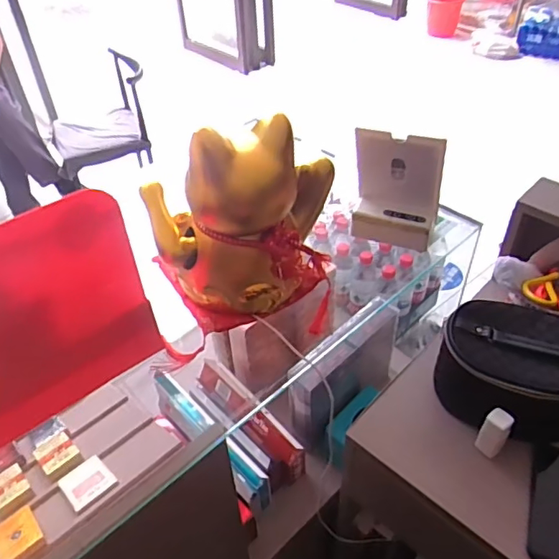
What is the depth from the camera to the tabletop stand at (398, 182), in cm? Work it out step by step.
Edges: (409, 135), (394, 246)
Actual size parallel to the image plane ≈ 16.2 cm
Size in pixels = sqrt((409 - 394)^2 + (246 - 135)^2) = 112 px
Focal length ≈ 520 px
Distance from the camera = focal length * actual size / size in pixels = 520 * 16.2 / 112 = 75.2 cm
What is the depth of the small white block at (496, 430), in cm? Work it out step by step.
Edges: (505, 411), (483, 454)
Actual size parallel to the image plane ≈ 6.7 cm
Size in pixels = sqrt((505 - 483)^2 + (454 - 411)^2) = 48 px
Distance from the camera = focal length * actual size / size in pixels = 520 * 6.7 / 48 = 72.6 cm
